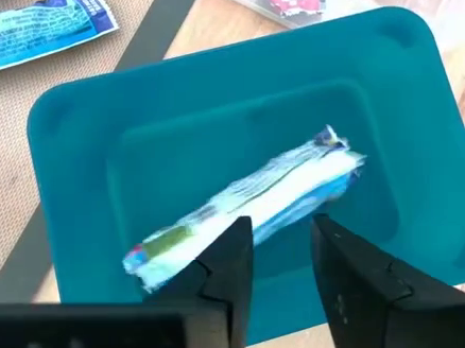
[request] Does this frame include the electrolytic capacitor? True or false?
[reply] False.
